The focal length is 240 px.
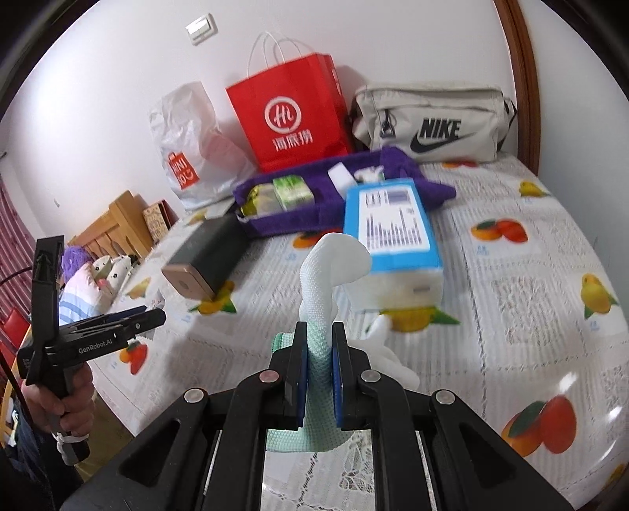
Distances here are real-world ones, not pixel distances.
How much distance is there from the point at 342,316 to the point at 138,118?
97.3 centimetres

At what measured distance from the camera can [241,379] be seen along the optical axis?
212mm

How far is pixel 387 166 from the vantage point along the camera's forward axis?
40.1 centimetres

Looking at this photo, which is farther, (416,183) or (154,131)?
(154,131)

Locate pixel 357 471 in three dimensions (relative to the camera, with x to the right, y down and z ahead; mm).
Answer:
(27, 145, 126)

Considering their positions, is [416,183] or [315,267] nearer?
[315,267]

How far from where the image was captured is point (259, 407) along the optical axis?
0.206 ft

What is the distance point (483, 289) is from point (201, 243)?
35.0cm

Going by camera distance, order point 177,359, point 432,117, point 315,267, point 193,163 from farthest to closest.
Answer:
point 193,163 > point 432,117 > point 177,359 > point 315,267

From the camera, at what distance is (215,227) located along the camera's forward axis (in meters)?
0.33

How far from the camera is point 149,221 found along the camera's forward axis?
2.847ft

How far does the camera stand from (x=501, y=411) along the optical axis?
11.9 centimetres

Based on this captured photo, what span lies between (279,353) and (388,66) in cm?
63.6

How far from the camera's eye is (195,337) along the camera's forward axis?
266 millimetres

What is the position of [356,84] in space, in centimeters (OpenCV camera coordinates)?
(9.1, -45.1, 46.7)

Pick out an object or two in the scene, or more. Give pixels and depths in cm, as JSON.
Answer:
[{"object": "white sock", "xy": [326, 283], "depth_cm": 12.4}]

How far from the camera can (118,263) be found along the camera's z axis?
40.14 inches

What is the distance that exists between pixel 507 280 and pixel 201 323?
36.5cm
